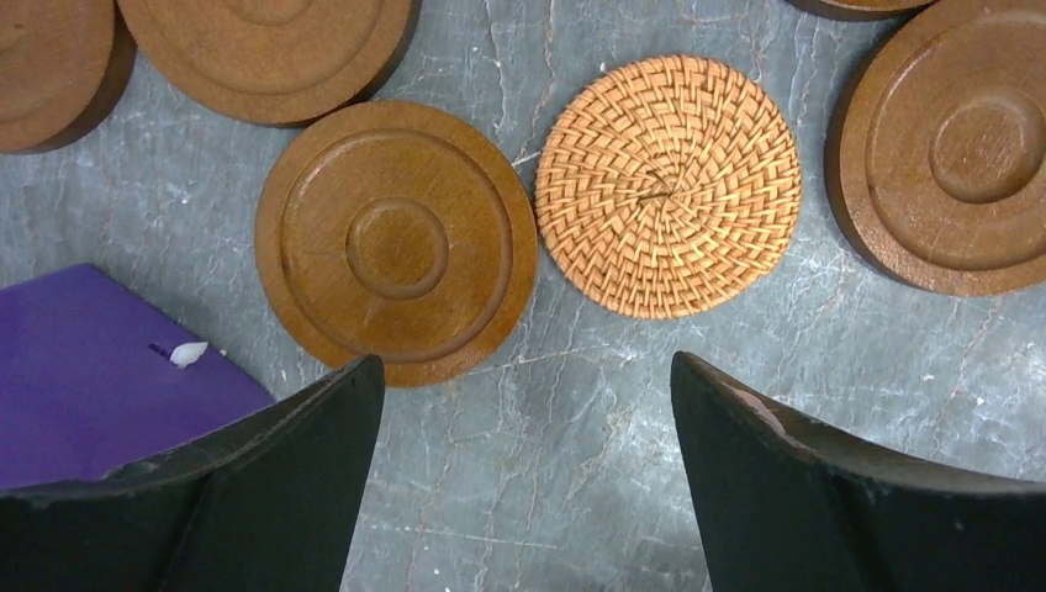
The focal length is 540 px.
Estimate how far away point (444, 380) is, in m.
0.213
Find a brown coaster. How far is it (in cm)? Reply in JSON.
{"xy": [670, 181], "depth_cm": 19.9}
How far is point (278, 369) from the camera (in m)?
0.226
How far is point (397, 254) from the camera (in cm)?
20.8
